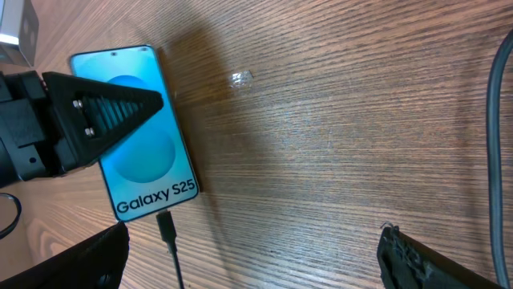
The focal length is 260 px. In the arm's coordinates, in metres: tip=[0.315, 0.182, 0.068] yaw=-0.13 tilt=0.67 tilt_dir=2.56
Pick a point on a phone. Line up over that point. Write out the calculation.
Phone: at (147, 168)
Spot straight below the gripper: (330, 184)
Gap right in the image ≈ -0.140 m
Gap up in the image ≈ -0.004 m
Image right, in the arm's axes = (cos(yaw), sin(yaw)) = (cos(-0.13), sin(-0.13)) = (0.992, -0.130)
Image up, in the arm's axes = (-sin(yaw), cos(yaw)) = (0.130, 0.992)
Move = gap right × image right + gap up × image up = -0.140 × (0.992, -0.130) + (-0.004) × (0.130, 0.992) = (-0.139, 0.014) m
Target = tip + move = (0.315, 0.182) + (-0.139, 0.014) = (0.176, 0.196) m
Length of the move = √((-0.139)² + 0.014²) = 0.140 m
Lined up before the move (within 0.02 m)? 0.140 ≥ 0.02, so no
